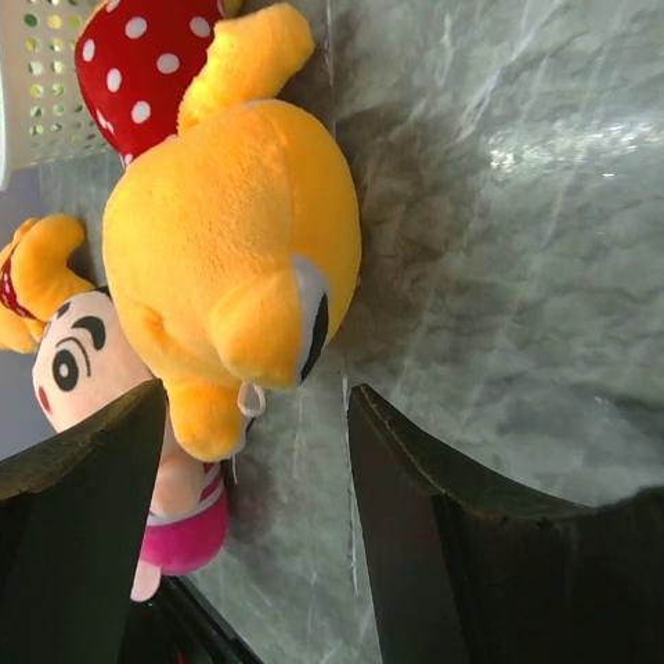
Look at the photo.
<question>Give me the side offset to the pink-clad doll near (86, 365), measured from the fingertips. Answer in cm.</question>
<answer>Left by 8.7 centimeters.</answer>
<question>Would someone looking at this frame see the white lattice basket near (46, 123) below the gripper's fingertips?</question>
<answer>No.</answer>
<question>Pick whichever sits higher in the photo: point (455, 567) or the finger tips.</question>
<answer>The finger tips.</answer>
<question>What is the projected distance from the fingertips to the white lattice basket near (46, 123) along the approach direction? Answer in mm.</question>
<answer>211 millimeters.</answer>
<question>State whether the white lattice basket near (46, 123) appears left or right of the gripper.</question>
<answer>Left.</answer>
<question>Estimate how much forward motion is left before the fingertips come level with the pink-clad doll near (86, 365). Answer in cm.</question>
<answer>7.5 centimeters.</answer>
